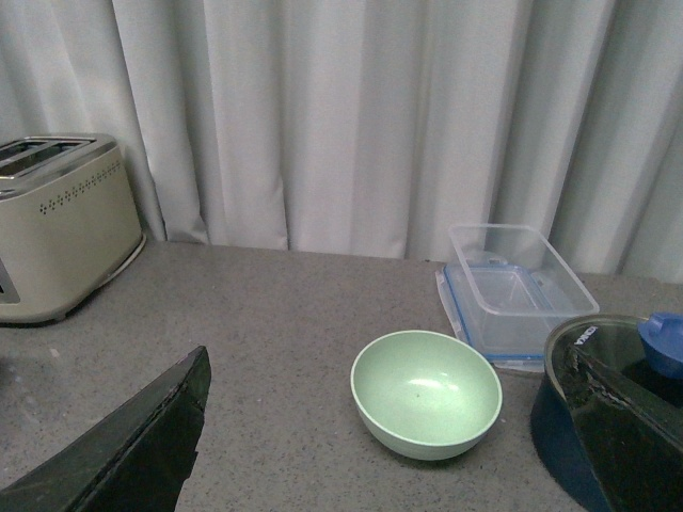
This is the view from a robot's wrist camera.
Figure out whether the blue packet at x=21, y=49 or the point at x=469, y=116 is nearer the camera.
not in the image

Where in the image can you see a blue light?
not found

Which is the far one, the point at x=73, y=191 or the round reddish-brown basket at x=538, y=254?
not visible

